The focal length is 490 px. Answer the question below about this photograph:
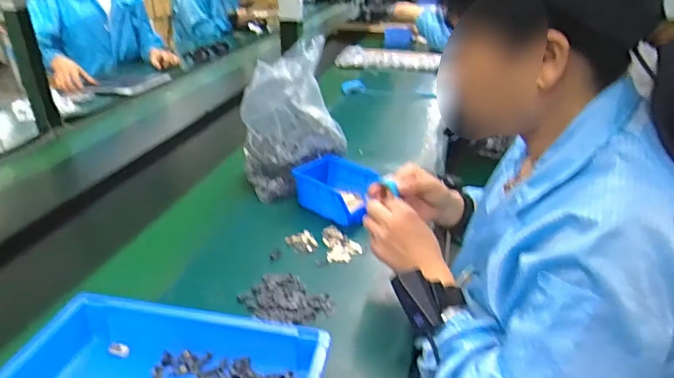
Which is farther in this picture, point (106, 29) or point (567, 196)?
point (106, 29)

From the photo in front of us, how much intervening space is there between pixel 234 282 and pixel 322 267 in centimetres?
13.8

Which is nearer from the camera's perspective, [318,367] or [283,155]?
[318,367]

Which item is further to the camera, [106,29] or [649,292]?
[106,29]

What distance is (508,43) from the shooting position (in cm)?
46.1

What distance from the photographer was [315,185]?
34.59 inches

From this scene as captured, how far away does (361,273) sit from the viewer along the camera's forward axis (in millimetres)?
757

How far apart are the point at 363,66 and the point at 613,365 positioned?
1725 millimetres

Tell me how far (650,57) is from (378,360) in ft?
1.488

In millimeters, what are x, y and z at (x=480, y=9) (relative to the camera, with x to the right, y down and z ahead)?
(139, -175, 473)

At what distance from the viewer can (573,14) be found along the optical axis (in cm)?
47.0

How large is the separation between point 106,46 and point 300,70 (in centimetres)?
148.5

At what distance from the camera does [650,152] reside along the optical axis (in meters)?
0.426

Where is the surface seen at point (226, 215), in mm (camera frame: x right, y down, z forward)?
(-203, 49, 896)

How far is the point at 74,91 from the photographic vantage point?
1.652m

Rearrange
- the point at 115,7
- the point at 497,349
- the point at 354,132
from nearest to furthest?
1. the point at 497,349
2. the point at 354,132
3. the point at 115,7

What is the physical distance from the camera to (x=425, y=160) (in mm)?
1195

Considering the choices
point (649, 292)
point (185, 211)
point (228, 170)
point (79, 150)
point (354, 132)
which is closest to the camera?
point (649, 292)

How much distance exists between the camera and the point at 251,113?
0.998m

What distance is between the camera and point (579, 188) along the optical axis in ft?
1.474

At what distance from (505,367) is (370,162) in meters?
0.779

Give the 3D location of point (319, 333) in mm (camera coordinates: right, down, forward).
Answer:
(-19, 158, 533)

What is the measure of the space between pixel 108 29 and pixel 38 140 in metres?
0.980
